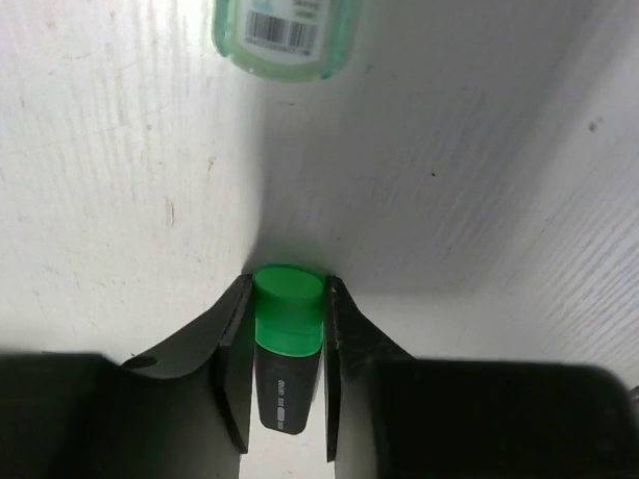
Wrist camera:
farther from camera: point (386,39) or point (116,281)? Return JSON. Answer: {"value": "point (116,281)"}
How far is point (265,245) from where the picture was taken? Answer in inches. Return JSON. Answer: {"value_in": 5.4}
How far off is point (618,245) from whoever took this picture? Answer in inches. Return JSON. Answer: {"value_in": 5.1}
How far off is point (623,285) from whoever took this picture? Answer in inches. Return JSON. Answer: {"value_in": 5.6}
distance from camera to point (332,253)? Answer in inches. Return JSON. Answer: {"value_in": 5.4}
